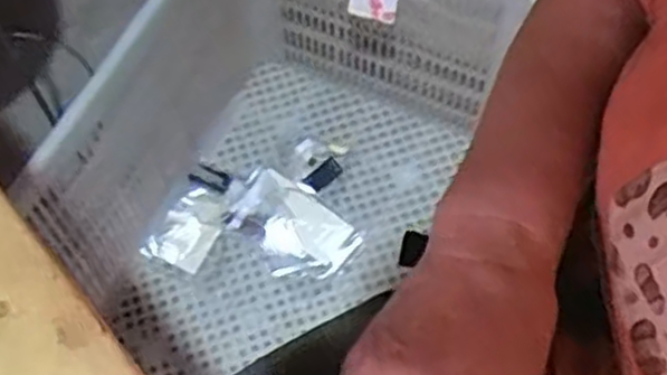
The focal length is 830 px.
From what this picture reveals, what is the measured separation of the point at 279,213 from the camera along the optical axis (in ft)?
3.822

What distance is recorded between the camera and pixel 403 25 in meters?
1.066

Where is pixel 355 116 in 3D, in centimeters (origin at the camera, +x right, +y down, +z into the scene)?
(3.4, -10.7, 127.0)

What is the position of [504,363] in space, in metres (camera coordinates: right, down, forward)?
(0.063, 0.065, 0.306)

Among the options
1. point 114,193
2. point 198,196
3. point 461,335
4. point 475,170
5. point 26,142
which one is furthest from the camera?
point 26,142

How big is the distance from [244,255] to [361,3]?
0.377 meters

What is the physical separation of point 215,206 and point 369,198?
0.221 meters

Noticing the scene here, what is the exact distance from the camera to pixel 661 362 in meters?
0.324

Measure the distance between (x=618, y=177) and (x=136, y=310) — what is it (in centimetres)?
88.5

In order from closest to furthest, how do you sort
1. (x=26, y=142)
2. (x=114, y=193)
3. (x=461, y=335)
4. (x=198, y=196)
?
(x=461, y=335), (x=114, y=193), (x=198, y=196), (x=26, y=142)

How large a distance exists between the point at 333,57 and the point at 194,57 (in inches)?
9.95

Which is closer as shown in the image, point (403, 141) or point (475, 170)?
point (475, 170)

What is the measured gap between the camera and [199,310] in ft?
3.667

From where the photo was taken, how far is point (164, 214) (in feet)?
3.848

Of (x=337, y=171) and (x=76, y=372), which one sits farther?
(x=337, y=171)

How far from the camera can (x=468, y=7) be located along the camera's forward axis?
110.1 centimetres

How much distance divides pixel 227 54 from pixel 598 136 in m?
0.857

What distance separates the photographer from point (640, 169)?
12.50 inches

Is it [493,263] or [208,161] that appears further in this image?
[208,161]

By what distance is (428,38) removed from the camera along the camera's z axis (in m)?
1.096

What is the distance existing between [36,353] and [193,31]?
0.784 m

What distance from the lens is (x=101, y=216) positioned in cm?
103.7

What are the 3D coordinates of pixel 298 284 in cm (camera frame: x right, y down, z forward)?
(-4.7, 13.3, 112.5)
